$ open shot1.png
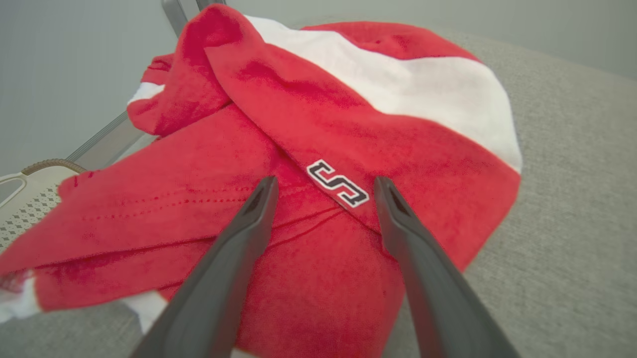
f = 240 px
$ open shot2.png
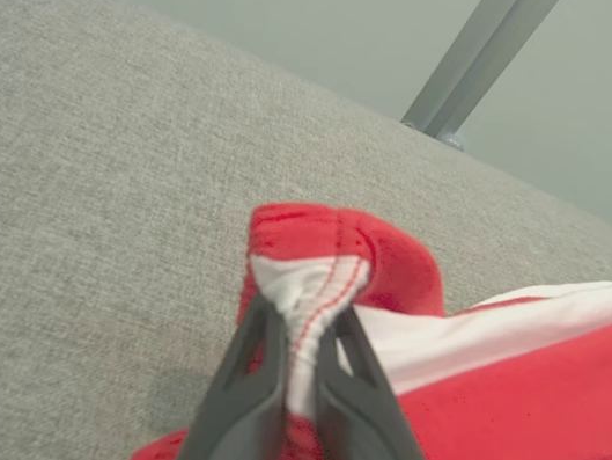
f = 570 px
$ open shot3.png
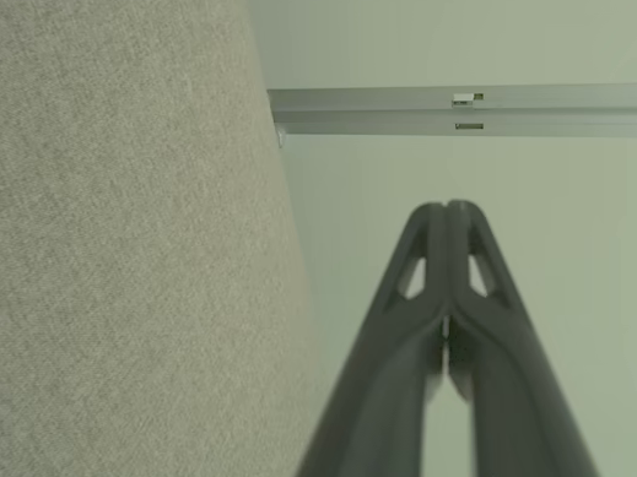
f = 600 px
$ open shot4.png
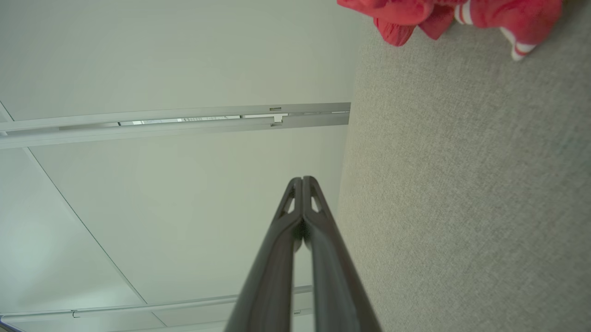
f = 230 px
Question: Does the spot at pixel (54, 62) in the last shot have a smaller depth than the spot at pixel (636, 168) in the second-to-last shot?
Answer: yes

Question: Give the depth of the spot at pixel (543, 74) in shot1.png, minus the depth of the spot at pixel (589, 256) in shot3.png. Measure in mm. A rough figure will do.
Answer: -599 mm

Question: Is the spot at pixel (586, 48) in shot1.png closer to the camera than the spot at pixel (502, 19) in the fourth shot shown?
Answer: no

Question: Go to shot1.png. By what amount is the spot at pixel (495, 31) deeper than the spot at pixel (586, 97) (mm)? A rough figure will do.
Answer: 278 mm

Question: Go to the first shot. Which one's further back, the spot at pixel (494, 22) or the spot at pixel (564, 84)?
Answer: the spot at pixel (494, 22)

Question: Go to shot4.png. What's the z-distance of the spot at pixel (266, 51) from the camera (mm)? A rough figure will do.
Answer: 531 mm

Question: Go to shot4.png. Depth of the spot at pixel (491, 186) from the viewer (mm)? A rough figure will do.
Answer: 132 mm

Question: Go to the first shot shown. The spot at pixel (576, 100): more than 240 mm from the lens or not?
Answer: no

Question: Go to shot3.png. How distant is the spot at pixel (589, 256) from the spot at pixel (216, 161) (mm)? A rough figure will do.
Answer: 588 mm

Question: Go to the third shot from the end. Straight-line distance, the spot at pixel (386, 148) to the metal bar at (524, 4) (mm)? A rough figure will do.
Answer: 366 mm

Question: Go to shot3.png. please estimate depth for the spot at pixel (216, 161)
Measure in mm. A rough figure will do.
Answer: 324 mm

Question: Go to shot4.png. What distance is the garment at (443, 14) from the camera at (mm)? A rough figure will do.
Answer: 140 mm

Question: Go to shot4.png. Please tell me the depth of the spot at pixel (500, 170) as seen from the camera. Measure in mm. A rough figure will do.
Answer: 126 mm

